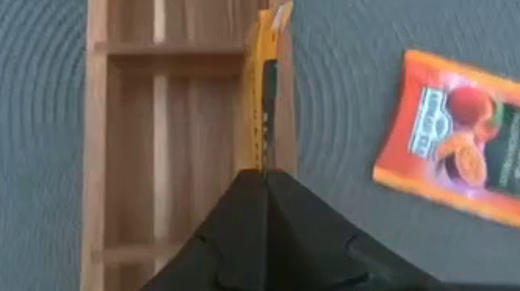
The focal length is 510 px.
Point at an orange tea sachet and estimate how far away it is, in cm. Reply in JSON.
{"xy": [465, 150], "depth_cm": 23.5}
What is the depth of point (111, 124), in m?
0.198
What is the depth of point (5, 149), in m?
0.235
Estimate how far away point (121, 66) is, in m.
0.209
